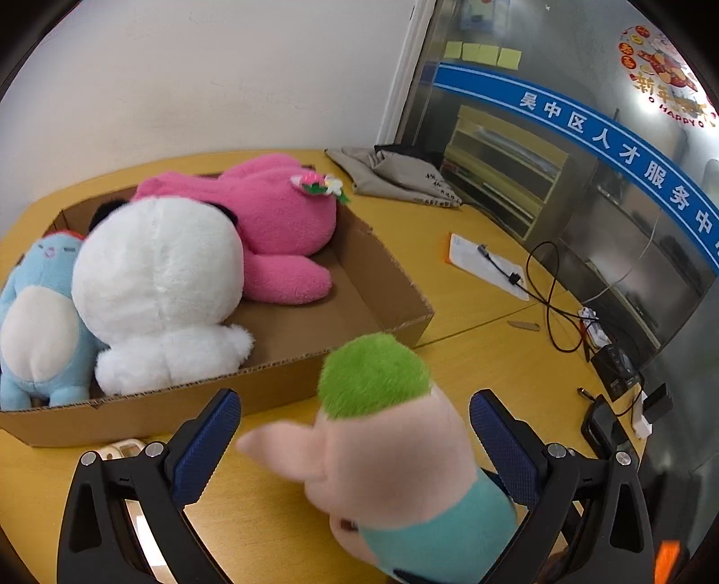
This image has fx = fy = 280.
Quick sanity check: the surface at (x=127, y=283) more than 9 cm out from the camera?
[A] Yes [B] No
[A]
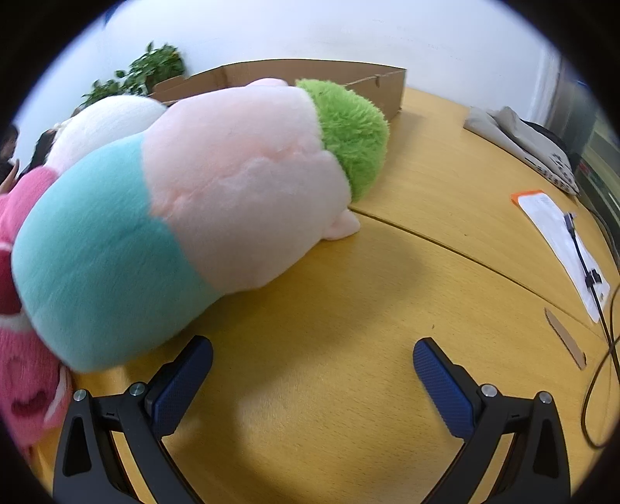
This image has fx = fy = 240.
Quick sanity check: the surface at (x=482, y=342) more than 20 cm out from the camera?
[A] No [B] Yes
[A]
